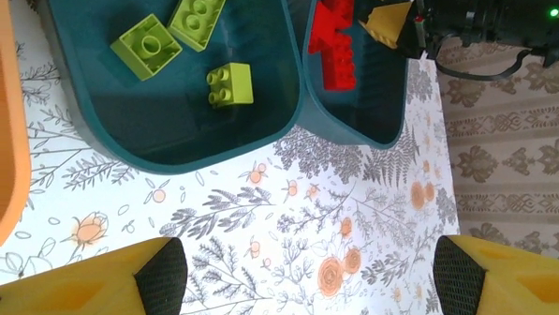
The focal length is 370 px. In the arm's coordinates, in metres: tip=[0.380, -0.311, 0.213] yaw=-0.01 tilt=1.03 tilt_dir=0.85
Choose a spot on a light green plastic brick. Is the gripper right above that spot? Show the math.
Light green plastic brick: pixel (198, 10)
Spot straight below the gripper: (77, 232)
Offset right in the picture: about 0.061 m
Offset up in the picture: about 0.171 m
Picture right, in the arm's axes = (cos(yaw), sin(yaw)) = (cos(-0.01), sin(-0.01)) = (1.000, -0.010)
Picture up, in the arm's axes = (-sin(yaw), cos(yaw)) = (0.010, 1.000)
Move = offset right * picture right + offset up * picture up = 0.061 * (1.000, -0.010) + 0.171 * (0.010, 1.000) = (0.063, 0.170) m
Goal = tip + move = (0.380, -0.311) + (0.063, 0.170) = (0.443, -0.141) m
Length of the move = sqrt(0.063^2 + 0.170^2) = 0.181 m
Lined up (within 0.02 m)? 0.181 >= 0.02, so no
